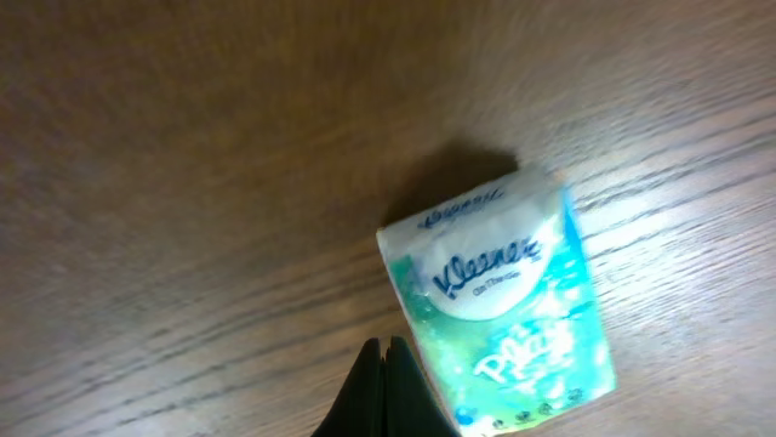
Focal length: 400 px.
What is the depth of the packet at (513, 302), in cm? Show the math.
Real span ≈ 5.0 cm
Edge pixels: (416, 341), (588, 274)
Apparent span = sqrt((588 - 416)^2 + (341 - 274)^2) = 185 px
Depth = focal length * real span / apparent span = 400 * 5.0 / 185 = 10.8 cm
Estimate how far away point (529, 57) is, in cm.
11.4
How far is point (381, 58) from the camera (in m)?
0.109
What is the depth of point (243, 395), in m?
0.134
